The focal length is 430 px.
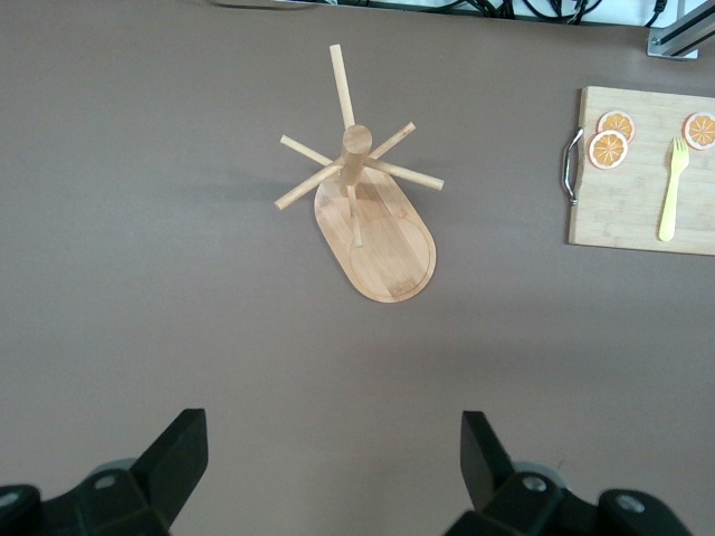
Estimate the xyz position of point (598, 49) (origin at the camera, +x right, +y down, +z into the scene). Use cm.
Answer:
(36.3, -34.1, 65.6)

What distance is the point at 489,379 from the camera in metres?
0.672

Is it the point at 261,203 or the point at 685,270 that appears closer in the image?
the point at 261,203

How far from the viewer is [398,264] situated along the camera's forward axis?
0.642m

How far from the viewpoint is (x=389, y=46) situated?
0.637m

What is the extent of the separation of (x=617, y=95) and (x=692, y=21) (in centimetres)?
12.1

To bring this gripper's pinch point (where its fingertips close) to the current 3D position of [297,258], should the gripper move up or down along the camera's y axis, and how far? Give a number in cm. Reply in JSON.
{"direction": "up", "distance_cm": 8.3}

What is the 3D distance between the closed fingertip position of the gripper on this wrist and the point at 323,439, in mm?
533

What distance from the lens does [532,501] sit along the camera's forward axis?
0.099 metres

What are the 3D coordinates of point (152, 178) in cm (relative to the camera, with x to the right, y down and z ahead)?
(-30.2, -13.7, 62.3)

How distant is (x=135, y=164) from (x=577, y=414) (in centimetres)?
77.3

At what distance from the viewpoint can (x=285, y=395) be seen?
65.2 cm

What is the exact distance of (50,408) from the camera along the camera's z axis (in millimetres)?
629

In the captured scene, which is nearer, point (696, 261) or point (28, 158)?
point (28, 158)

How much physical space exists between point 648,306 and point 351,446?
1.701 ft

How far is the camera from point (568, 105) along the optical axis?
0.658m

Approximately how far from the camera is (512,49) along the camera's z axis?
0.649 meters

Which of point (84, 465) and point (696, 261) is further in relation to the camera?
point (696, 261)

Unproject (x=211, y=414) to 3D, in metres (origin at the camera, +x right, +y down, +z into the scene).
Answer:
(-0.223, 0.213, 0.646)

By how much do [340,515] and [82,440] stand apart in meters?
0.402

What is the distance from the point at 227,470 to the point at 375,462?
0.226 meters

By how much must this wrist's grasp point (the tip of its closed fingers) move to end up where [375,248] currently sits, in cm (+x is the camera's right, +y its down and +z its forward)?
(3.2, -9.8, 47.4)

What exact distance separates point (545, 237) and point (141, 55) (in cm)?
65.4

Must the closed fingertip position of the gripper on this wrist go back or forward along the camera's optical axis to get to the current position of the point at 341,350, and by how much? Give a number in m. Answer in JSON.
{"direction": "forward", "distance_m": 0.490}

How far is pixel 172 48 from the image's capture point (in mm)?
616
